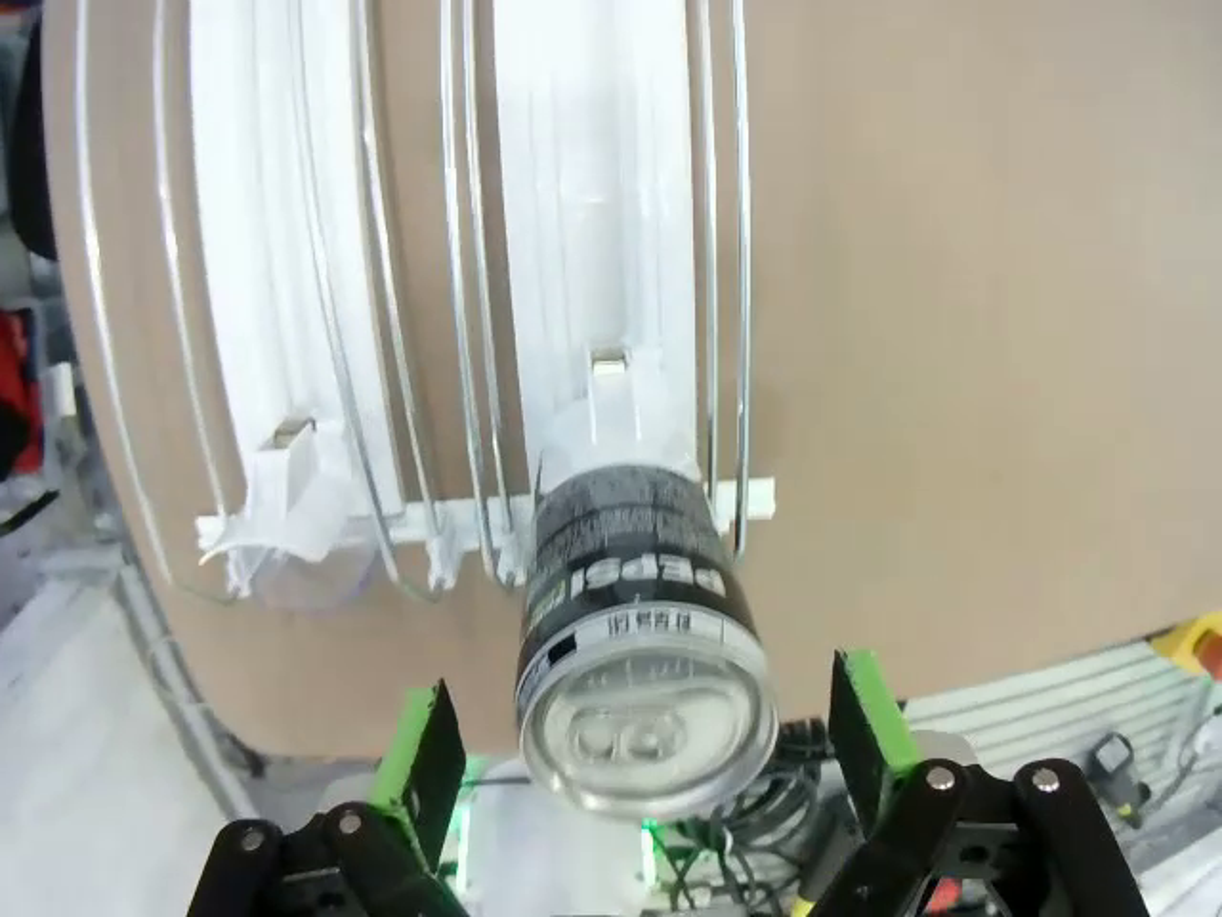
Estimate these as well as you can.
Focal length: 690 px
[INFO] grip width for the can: 50 millimeters
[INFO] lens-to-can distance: 134 millimeters
